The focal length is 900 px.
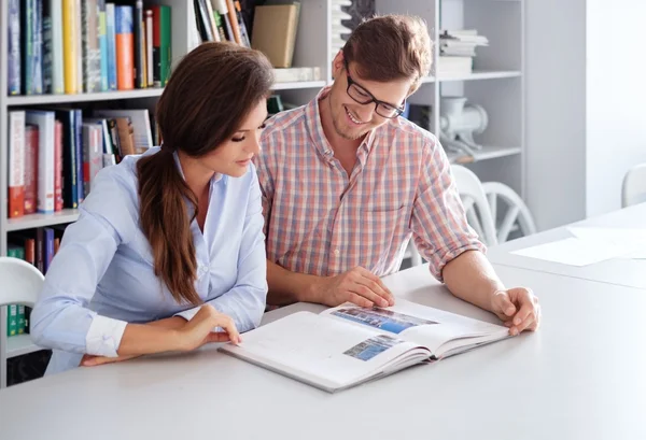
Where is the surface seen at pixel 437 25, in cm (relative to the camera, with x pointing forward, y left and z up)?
(341, -44, 74)

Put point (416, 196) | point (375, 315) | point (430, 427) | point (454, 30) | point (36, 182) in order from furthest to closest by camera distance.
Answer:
point (454, 30), point (36, 182), point (416, 196), point (375, 315), point (430, 427)

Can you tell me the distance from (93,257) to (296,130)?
73cm

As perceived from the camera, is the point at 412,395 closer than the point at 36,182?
Yes

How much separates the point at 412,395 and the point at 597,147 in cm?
273

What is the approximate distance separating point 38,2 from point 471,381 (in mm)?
1587

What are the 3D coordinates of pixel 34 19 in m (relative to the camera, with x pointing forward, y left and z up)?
(2.34, 0.75, 0.52)

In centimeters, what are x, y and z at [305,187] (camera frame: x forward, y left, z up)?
(206, 4, 7)

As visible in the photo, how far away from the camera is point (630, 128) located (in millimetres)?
3953

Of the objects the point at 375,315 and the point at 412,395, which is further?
the point at 375,315

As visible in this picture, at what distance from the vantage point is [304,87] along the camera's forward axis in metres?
3.00

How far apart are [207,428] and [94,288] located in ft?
1.28

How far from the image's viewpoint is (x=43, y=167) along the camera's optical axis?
2.45 m

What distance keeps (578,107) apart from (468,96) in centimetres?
51

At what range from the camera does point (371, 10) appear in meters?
3.48

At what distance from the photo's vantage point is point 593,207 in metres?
3.84

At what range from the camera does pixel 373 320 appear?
64.4 inches

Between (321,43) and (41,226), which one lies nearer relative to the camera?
(41,226)

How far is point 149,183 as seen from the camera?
62.5 inches

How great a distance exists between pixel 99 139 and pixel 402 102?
1034mm

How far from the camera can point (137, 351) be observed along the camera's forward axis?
1.42 meters

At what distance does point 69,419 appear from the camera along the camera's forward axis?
4.06 ft

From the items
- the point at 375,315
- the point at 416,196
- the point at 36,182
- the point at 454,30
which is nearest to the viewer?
the point at 375,315
